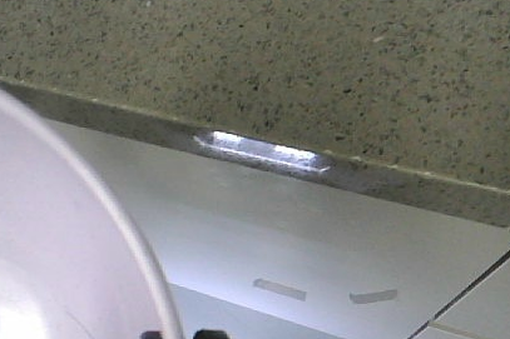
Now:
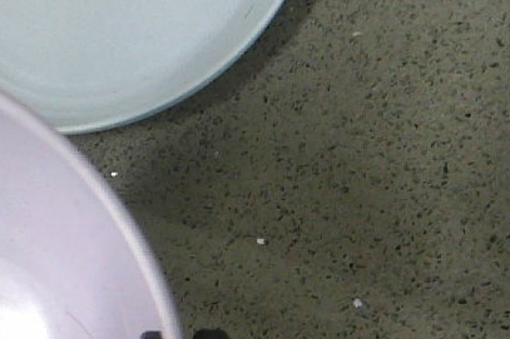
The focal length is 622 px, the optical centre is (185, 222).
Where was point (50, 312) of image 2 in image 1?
moved
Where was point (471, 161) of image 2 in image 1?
out of view
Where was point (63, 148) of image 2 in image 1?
moved
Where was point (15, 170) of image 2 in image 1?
moved
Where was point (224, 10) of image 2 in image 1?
out of view
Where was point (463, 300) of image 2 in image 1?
[488, 9]
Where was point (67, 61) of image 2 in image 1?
out of view
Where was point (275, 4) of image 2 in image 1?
out of view
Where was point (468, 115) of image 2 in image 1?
out of view
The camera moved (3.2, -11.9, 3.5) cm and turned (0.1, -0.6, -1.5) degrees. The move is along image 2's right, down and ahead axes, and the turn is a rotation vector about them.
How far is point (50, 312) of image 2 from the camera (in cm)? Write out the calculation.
Match in image 1: it moved, so can't triangulate
Estimated depth ≈ 15.3 cm
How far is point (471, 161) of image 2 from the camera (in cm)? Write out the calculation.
Match in image 1: out of view, so can't triangulate
Estimated depth ≈ 25.1 cm
